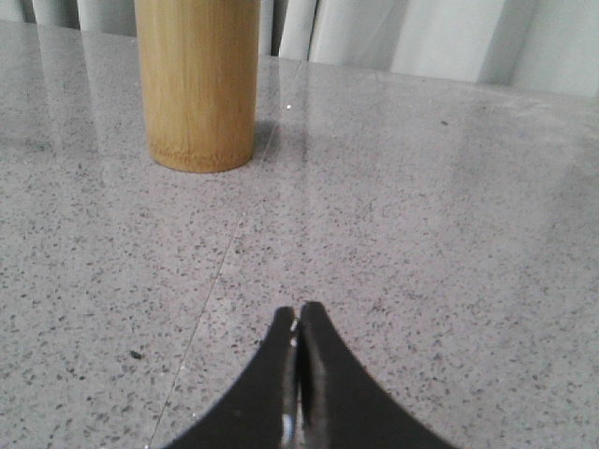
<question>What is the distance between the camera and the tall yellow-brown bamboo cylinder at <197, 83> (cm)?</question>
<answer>About 29.1cm</answer>
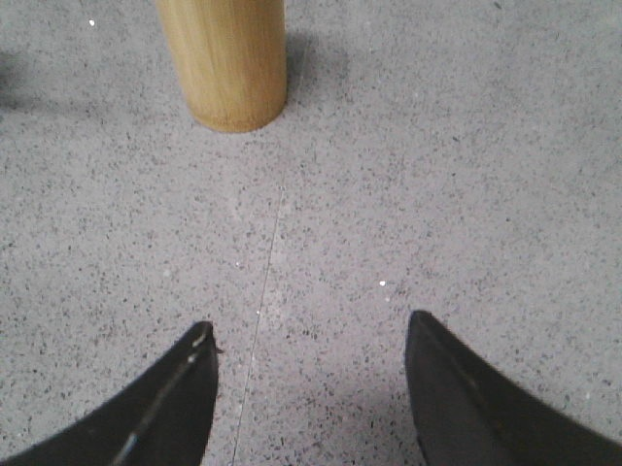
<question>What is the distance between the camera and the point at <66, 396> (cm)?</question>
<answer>About 25.9cm</answer>
